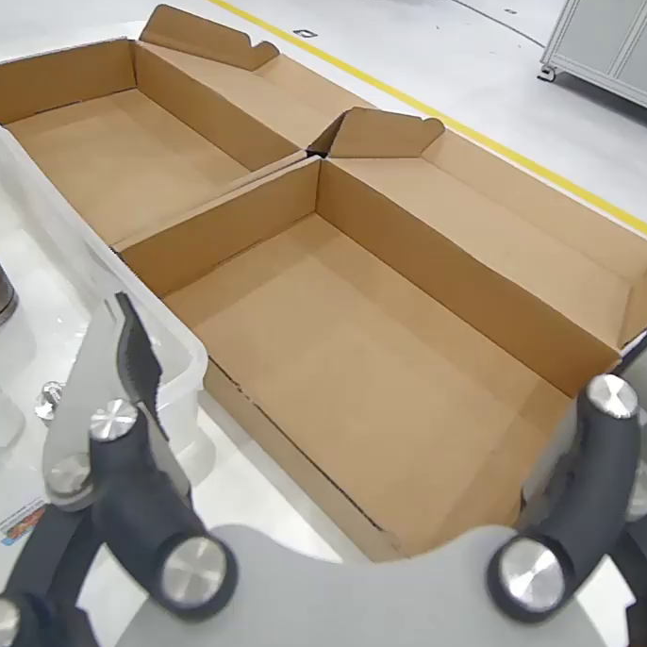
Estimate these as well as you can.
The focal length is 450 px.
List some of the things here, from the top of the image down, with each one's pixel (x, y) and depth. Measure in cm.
1. small metal part: [111, 422]; 8.0 cm
2. small metal part: [70, 475]; 7.9 cm
3. small metal part: [196, 568]; 5.6 cm
4. small metal part: [529, 572]; 5.5 cm

